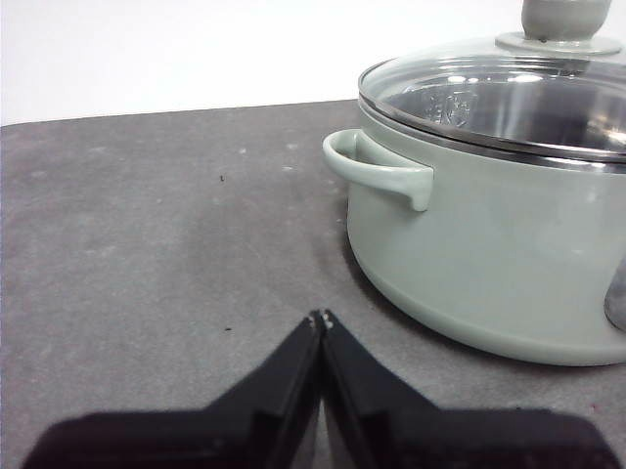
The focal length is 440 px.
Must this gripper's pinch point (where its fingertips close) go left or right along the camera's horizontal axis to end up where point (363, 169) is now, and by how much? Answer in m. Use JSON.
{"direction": "right", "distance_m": 0.022}

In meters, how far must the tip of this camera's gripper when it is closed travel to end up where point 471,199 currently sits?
0.118

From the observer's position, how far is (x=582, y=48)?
246 millimetres

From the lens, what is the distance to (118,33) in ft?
2.108

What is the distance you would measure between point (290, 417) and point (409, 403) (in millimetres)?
22

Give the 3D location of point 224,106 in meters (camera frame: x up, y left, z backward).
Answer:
(0.214, 0.159, -0.737)

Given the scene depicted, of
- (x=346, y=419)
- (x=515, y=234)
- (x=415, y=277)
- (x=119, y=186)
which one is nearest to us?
(x=346, y=419)

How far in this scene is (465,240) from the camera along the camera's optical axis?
22.6cm

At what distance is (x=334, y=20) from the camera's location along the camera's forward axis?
0.707m

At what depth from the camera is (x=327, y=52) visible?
0.734m

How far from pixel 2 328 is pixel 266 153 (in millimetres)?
340

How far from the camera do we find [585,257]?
0.675 feet

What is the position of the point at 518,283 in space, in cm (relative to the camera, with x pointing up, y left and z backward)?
(-2.4, -9.9, -22.1)

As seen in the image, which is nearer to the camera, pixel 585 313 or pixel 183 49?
pixel 585 313

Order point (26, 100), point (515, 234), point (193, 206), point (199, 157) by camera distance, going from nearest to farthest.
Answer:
point (515, 234)
point (193, 206)
point (199, 157)
point (26, 100)

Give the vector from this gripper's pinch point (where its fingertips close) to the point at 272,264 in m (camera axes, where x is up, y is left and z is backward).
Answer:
(0.003, 0.039, -0.226)

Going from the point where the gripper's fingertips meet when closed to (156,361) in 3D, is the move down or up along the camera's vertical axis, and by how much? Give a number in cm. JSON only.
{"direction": "down", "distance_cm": 5.1}

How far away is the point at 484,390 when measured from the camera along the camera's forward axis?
25.4 centimetres

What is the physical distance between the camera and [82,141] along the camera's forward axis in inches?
23.78

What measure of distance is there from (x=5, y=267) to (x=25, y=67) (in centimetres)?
41.7

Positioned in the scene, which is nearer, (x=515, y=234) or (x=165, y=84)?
(x=515, y=234)

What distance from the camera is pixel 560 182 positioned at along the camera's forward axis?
193 mm

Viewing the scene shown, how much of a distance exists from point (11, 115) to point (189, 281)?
0.525m

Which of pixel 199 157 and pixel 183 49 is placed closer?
pixel 199 157

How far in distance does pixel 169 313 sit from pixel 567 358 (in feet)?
0.814

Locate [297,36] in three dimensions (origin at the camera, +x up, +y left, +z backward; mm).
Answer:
(316, 36, -708)

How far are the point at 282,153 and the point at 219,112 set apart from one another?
0.209m
